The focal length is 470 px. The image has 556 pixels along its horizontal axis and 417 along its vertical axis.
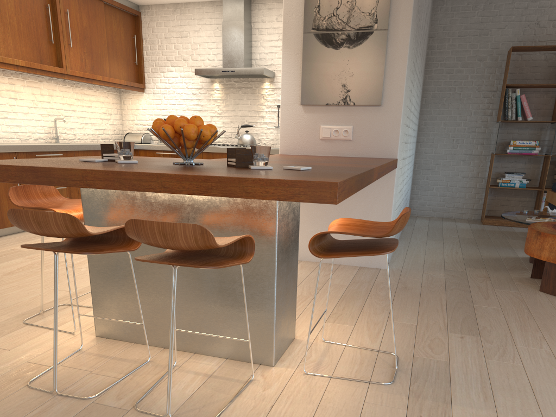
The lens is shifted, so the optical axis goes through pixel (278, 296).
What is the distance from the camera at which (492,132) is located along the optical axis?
6447 mm

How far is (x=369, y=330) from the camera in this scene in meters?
2.75

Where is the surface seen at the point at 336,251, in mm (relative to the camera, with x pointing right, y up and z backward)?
(256, 198, -2077)

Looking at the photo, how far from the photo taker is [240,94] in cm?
675

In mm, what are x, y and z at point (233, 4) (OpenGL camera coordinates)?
(-580, 3783, -6130)

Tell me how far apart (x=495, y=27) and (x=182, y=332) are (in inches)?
242

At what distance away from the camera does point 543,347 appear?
2.59m

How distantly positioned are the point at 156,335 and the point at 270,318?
642 mm

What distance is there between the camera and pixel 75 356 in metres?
2.34

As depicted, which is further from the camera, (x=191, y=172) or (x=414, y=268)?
(x=414, y=268)

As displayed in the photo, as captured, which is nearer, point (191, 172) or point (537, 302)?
point (191, 172)

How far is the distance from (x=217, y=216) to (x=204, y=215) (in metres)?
0.07

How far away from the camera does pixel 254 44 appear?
649cm

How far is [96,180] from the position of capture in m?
1.81

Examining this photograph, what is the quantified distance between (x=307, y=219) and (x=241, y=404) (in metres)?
2.52

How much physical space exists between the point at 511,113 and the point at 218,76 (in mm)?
3938

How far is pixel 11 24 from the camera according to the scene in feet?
16.2

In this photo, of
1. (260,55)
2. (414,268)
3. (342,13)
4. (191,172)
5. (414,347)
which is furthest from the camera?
(260,55)

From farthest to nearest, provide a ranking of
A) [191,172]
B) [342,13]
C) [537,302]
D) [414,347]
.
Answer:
[342,13]
[537,302]
[414,347]
[191,172]

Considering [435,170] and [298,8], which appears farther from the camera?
[435,170]

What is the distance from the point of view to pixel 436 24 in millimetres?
6277

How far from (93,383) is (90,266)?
0.66 m

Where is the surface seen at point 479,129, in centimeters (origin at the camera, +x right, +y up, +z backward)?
(276, 229, -648)
